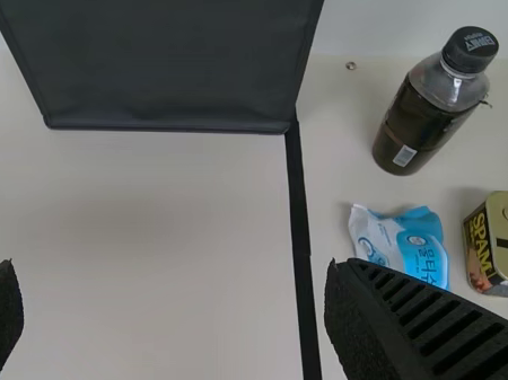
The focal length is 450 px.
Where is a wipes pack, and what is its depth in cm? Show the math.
Location: (403, 244)
Endpoints: (355, 245), (444, 248)
Size in the image = √((444 - 355)² + (248 - 245)²) = 89 px
Physical size ≈ 8.4 cm
Distance from the camera = focal length · physical size / size in the image = 450 · 8.4 / 89 = 42.5 cm
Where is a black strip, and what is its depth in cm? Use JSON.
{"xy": [296, 174], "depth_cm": 51.6}
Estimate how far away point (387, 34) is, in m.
0.575
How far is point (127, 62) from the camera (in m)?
0.451
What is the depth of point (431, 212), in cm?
46.1
